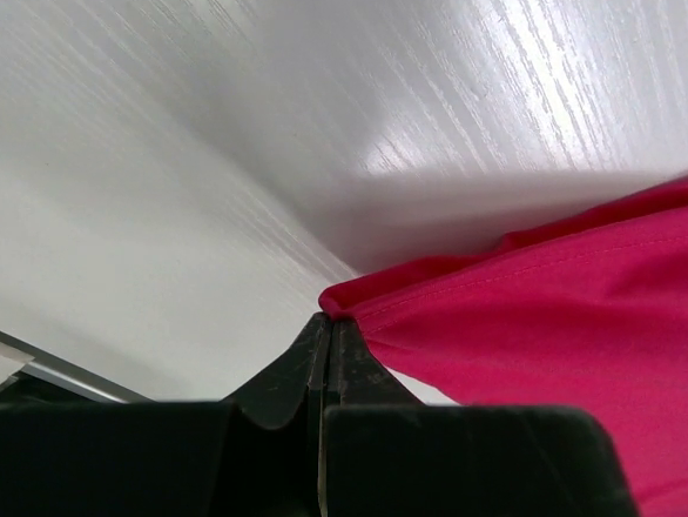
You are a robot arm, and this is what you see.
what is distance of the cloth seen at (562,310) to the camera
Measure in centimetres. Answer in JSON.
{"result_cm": 17}
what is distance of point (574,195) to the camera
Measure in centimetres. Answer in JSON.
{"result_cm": 15}
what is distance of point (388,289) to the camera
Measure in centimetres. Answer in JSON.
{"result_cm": 16}
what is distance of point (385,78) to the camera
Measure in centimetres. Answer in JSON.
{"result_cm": 12}
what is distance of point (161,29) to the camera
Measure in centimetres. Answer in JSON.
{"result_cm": 11}
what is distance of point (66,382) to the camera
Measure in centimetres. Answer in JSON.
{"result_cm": 23}
